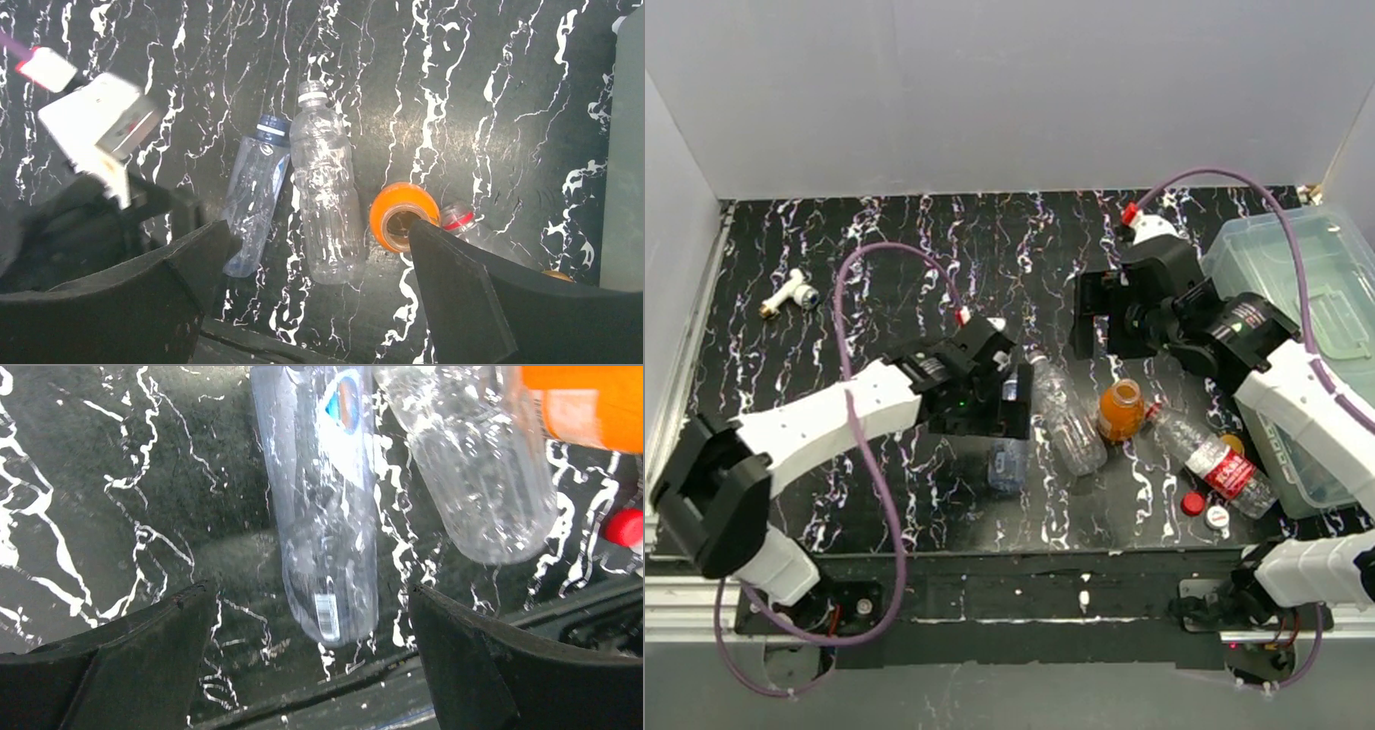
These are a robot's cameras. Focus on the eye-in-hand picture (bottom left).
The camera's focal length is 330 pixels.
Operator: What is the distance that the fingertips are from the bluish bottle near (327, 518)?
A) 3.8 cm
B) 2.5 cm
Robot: A
